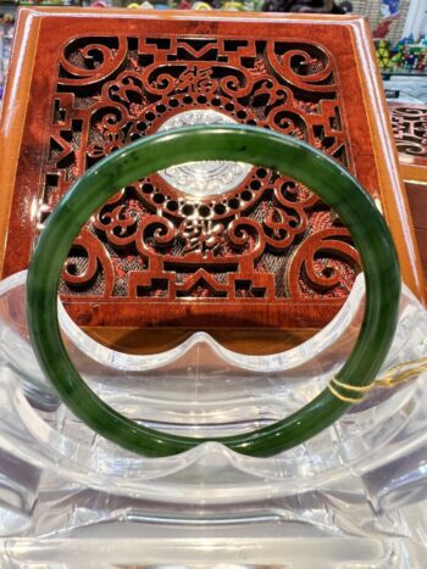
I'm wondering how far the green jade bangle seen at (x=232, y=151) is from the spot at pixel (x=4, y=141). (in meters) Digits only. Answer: 0.103
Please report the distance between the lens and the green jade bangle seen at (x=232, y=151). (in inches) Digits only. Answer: 6.7
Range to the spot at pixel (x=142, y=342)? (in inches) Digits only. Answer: 9.2
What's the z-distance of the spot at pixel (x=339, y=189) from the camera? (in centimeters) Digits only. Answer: 17.1
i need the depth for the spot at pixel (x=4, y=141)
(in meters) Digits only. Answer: 0.249
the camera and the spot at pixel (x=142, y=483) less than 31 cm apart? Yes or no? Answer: yes
